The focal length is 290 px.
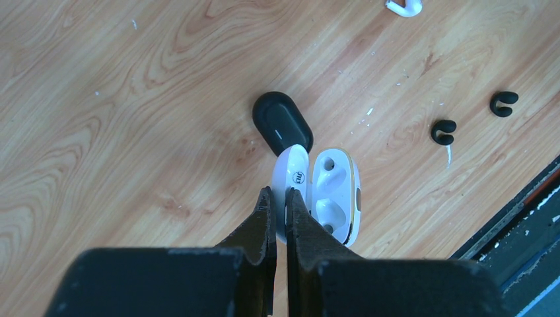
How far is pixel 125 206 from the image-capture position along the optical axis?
263mm

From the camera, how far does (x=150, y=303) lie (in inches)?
1.17

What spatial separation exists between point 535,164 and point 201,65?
38.8 cm

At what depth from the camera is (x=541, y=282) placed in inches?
15.02

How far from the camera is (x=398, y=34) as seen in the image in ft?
0.87

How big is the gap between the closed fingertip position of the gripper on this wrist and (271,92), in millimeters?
123

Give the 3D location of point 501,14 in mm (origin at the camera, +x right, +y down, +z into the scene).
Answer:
(214, -145, 279)

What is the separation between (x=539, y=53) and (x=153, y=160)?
404mm

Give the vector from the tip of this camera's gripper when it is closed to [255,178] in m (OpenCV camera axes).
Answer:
(-0.028, -0.001, 0.128)

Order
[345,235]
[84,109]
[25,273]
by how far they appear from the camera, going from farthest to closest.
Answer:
[25,273]
[84,109]
[345,235]

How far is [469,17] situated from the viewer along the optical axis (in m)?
0.27

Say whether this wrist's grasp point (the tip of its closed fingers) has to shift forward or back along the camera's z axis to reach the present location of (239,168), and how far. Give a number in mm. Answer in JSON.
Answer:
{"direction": "forward", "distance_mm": 123}

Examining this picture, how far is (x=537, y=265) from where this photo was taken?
37.2cm

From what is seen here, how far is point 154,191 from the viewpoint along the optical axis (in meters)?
0.26

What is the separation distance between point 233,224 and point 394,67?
0.724 feet

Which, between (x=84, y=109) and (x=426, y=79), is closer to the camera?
(x=84, y=109)

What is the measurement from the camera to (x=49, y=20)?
0.22 meters

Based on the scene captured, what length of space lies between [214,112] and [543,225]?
0.43 meters

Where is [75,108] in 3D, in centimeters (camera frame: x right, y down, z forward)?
(-17.4, -4.4, 23.5)

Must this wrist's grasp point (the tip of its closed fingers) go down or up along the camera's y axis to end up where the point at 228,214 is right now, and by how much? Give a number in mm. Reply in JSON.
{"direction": "down", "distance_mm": 36}

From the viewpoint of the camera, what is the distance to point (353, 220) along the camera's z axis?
143mm

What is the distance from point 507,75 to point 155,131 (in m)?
0.36

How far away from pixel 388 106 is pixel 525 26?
16.4cm

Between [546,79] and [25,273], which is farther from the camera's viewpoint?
[546,79]

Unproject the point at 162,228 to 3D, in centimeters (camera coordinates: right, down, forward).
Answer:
(-11.8, 6.5, 27.4)

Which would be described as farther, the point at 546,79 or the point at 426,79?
the point at 546,79

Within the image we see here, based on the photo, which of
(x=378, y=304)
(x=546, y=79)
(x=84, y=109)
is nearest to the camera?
(x=378, y=304)
